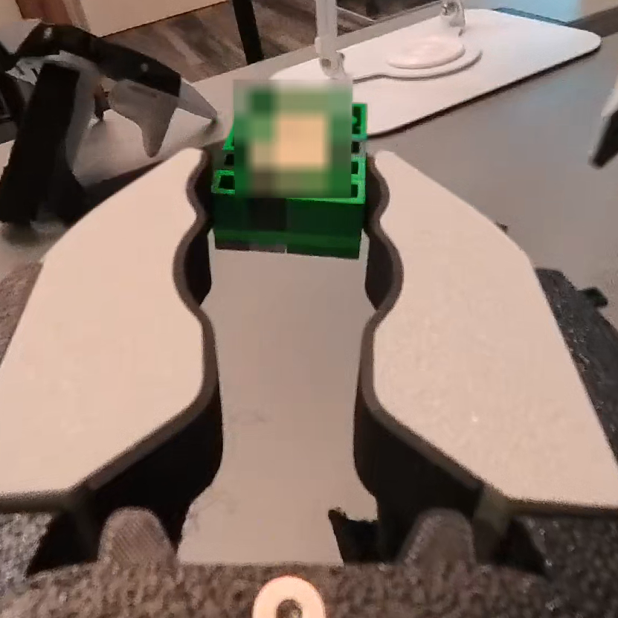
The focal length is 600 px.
how much farther the spot at (500, 27) is than the spot at (500, 84) ... 8.3 cm.
sensor-to-spot at (88, 350) distance ... 8.0 cm.
the spot at (430, 204) distance from lens ... 10.8 cm.
camera depth of the white stand at pixel (442, 59) ... 43.3 cm.
